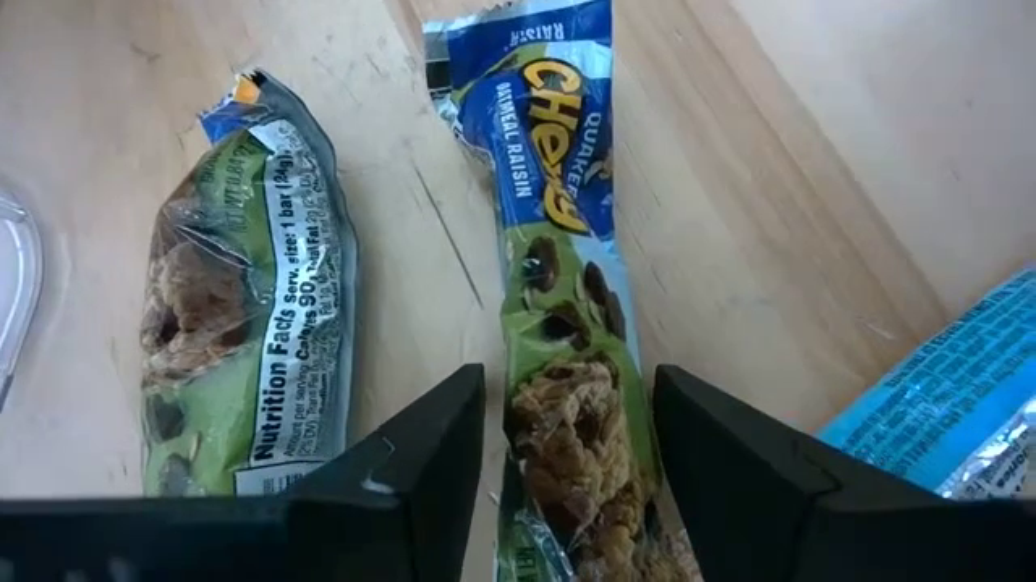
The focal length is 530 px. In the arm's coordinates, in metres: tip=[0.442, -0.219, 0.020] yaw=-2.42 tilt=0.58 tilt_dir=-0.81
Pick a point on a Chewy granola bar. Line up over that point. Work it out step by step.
Chewy granola bar: pixel (557, 307)
Going straight down, the gripper lands at: (570, 387)
Error right in the picture ≈ -0.004 m
Error up in the picture ≈ 0.011 m
Picture right, in the arm's axes = (cos(yaw), sin(yaw)) = (cos(-2.42), sin(-2.42)) = (-0.751, -0.661)
Picture up, in the arm's axes = (-sin(yaw), cos(yaw)) = (0.661, -0.751)
Move = error right × picture right + error up × picture up = -0.004 × (-0.751, -0.661) + 0.011 × (0.661, -0.751) = (0.010, -0.006) m
New position = tip + move = (0.442, -0.219) + (0.010, -0.006) = (0.452, -0.225) m
Length of the move = √(0.010² + (-0.006)²) = 0.012 m
Already lined up (within 0.02 m)? 0.012 < 0.02, so yes
